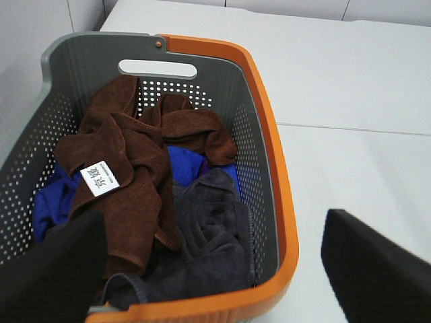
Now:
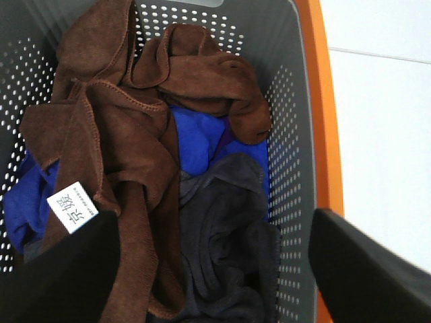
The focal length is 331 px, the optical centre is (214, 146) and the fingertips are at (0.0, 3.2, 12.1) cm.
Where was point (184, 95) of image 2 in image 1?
[172, 136]
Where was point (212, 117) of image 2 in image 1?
[194, 152]
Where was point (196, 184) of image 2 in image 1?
[184, 189]
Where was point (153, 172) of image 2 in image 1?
[155, 159]
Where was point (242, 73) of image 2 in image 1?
[212, 115]
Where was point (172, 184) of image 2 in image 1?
[167, 178]
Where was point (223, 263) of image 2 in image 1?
[209, 226]
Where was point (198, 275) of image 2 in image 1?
[190, 236]
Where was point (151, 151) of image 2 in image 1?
[153, 149]
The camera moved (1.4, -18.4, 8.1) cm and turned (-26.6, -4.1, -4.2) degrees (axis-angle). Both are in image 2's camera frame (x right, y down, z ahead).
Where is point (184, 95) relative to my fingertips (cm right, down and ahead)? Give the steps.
Match in image 1: (172, 136)
Lens distortion: small
Corrected for the turn = (172, 136) rotated by (26.6, 4.1, 4.2) degrees = (199, -34)
Disparity in y = -34 - 95 = -129 px
Pixels from centre = -34 - 146 = -180 px
Depth = (focal length × move down - pixels from centre × move ahead) / disparity = (331 × (-18.4) - (-180) × 8.1) / (-129) = (-6090.4 - (-1458)) / (-129) = -4632.4 / (-129) = 35.9 cm
Right of the camera = (x - centre x) × depth / focal length = (184 - 214) × 35.9 / 331 = -3.3 cm
Down from the camera = (y - centre y) × depth / focal length = (95 - 146) × 35.9 / 331 = -5.5 cm
From the fingertips = (right, down, depth) - fingertips = (-3.3, -5.5, 35.9) - (0.0, 3.2, 12.1) = (-3.3, -8.7, 23.8) cm
Would the fingertips close on that exact spot? no
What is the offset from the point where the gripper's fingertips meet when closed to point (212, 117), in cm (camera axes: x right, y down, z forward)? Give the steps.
Match in image 1: (194, 152)
Lens distortion: small
Corrected for the turn = (194, 152) rotated by (26.6, 4.1, 4.2) degrees = (223, -13)
Disparity in y = -13 - 117 = -130 px
Pixels from centre = -13 - 146 = -159 px
Depth = (focal length × move down - pixels from centre × move ahead) / disparity = (331 × (-18.4) - (-159) × 8.1) / (-130) = (-6090.4 - (-1287.9)) / (-130) = -4802.5 / (-130) = 36.9 cm
Right of the camera = (x - centre x) × depth / focal length = (212 - 214) × 36.9 / 331 = -0.2 cm
Down from the camera = (y - centre y) × depth / focal length = (117 - 146) × 36.9 / 331 = -3.2 cm
From the fingertips = (right, down, depth) - fingertips = (-0.2, -3.2, 36.9) - (0.0, 3.2, 12.1) = (-0.2, -6.4, 24.8) cm
Would the fingertips close on that exact spot? no
